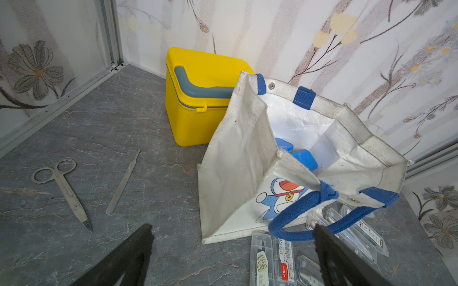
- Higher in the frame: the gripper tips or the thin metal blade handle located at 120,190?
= the thin metal blade handle located at 120,190
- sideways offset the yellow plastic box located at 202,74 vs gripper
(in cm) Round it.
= left: 6
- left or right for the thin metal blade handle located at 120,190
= left
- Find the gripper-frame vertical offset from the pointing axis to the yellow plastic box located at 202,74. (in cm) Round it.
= up: 6
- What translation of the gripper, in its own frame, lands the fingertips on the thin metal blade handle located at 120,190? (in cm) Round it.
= left: 20, down: 11, forward: 15
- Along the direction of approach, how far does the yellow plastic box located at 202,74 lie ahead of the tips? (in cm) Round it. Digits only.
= 27
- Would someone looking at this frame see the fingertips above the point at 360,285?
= yes
